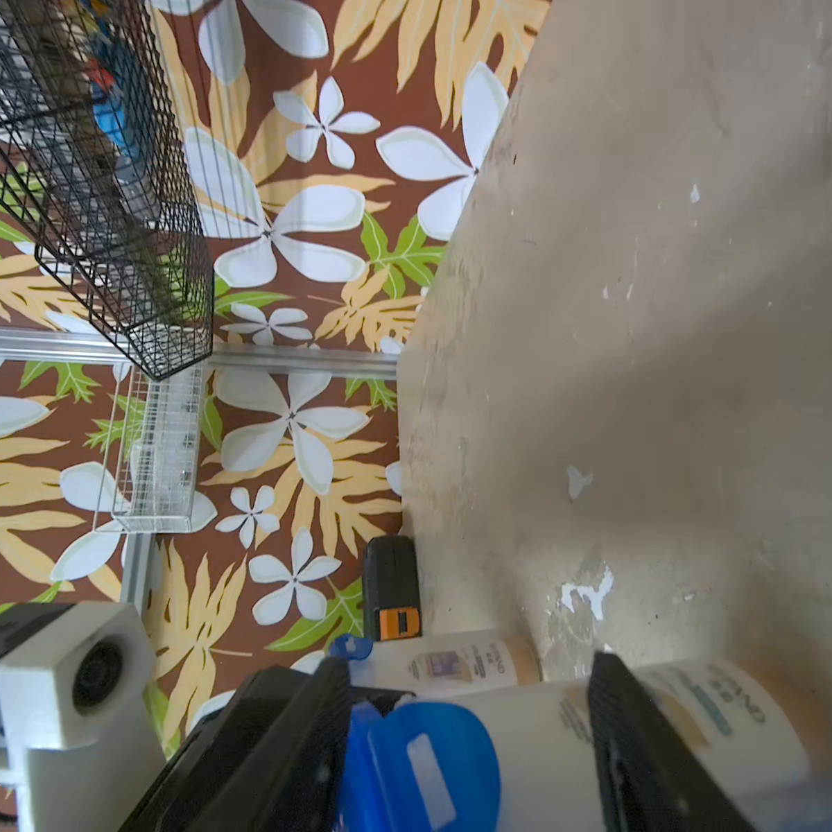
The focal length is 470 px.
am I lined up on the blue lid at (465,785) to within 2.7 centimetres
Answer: no
